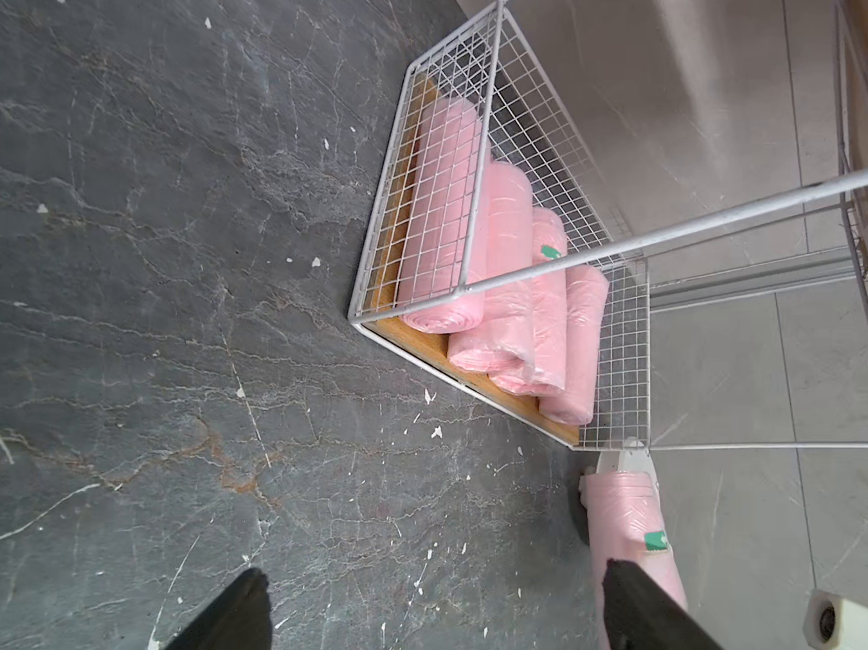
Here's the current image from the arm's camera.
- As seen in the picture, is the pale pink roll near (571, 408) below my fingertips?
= no
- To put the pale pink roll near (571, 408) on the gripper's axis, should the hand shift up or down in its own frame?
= down
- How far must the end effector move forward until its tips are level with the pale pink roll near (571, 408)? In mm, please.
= 236
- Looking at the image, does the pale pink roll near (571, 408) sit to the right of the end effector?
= yes
